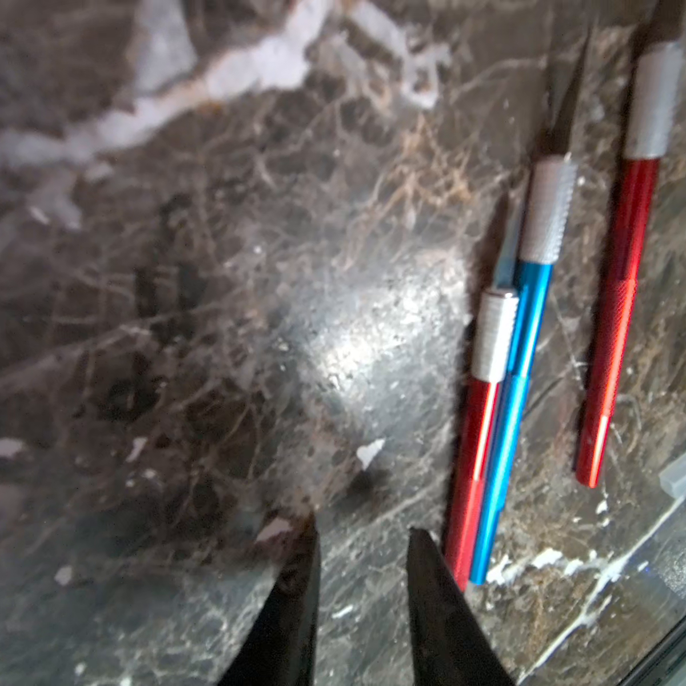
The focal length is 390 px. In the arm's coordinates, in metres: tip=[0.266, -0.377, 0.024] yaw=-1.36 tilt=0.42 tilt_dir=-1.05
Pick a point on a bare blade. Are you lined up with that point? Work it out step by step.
Bare blade: pixel (666, 22)
Spot straight below the gripper: (351, 528)
Offset right in the picture: about 0.072 m
Offset up in the picture: about 0.110 m
Picture right, in the arm's axes = (cos(yaw), sin(yaw)) = (cos(-1.36), sin(-1.36)) = (0.209, -0.978)
Picture up, in the arm's axes = (-sin(yaw), cos(yaw)) = (0.978, 0.209)
Move = offset right * picture right + offset up * picture up = 0.072 * (0.209, -0.978) + 0.110 * (0.978, 0.209) = (0.123, -0.047) m
New position = tip + move = (0.266, -0.377) + (0.123, -0.047) = (0.389, -0.424) m
Distance to move = sqrt(0.123^2 + (-0.047)^2) = 0.132 m
Lined up (within 0.02 m)? 0.132 >= 0.02, so no
